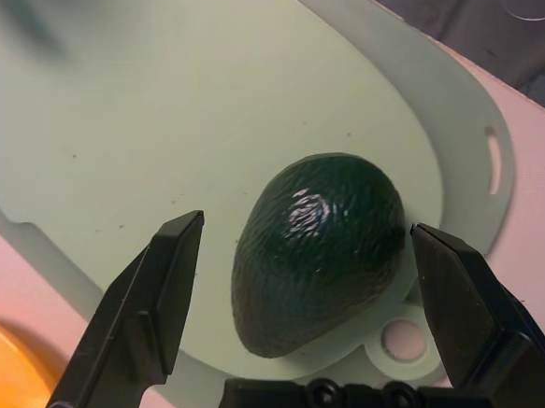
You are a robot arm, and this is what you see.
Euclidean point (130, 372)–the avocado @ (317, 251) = 2.4 in
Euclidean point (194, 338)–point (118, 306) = 5.2 in
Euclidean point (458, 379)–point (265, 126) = 5.4 in
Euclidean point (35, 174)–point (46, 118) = 1.4 in
